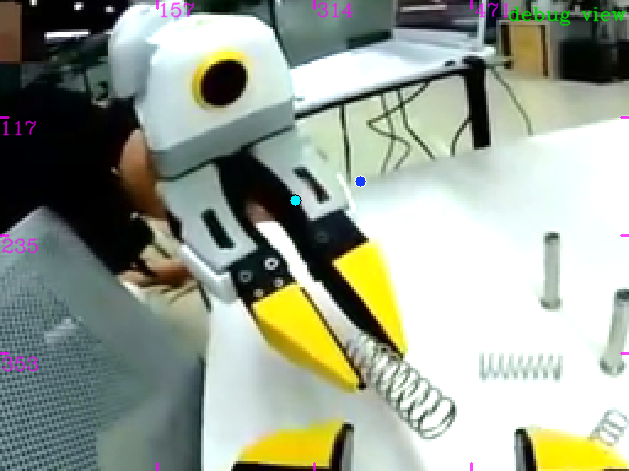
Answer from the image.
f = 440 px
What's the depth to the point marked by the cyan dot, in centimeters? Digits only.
20.2
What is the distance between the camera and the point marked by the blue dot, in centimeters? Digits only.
59.3
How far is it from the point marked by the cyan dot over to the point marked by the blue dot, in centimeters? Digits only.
40.1
